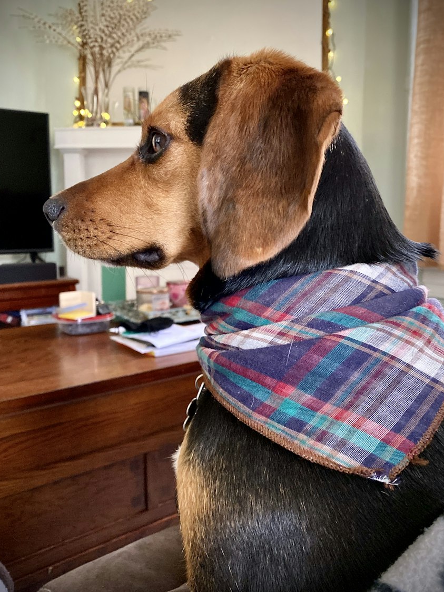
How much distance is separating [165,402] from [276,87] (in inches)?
40.8

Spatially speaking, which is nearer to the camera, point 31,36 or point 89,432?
point 89,432

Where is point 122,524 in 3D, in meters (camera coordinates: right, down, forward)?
(-0.30, 0.68, 1.44)

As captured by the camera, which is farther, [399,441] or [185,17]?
[185,17]

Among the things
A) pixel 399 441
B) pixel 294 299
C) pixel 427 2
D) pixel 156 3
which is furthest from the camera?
pixel 156 3

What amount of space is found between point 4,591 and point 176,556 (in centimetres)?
37

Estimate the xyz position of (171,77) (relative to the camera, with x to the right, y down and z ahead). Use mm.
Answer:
(-307, -1344, 2942)

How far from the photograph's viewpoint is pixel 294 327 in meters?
0.67

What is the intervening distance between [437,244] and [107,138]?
1892mm

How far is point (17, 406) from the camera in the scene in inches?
47.0

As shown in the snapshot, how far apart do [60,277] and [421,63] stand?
7.16 feet

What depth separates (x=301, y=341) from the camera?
2.17 feet

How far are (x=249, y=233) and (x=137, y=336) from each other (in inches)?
44.4

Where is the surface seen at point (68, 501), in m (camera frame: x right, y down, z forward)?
(-0.42, 0.57, 1.33)

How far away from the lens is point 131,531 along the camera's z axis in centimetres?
146

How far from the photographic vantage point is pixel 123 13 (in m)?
2.78

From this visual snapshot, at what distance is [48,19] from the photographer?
295cm

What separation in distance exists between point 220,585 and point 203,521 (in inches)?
3.2

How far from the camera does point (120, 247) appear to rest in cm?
92

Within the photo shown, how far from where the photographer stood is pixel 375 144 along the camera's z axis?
2617 mm

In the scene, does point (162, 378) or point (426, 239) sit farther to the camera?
point (426, 239)

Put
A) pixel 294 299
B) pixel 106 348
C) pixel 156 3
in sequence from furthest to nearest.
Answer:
1. pixel 156 3
2. pixel 106 348
3. pixel 294 299

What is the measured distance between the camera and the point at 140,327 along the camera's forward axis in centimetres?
178
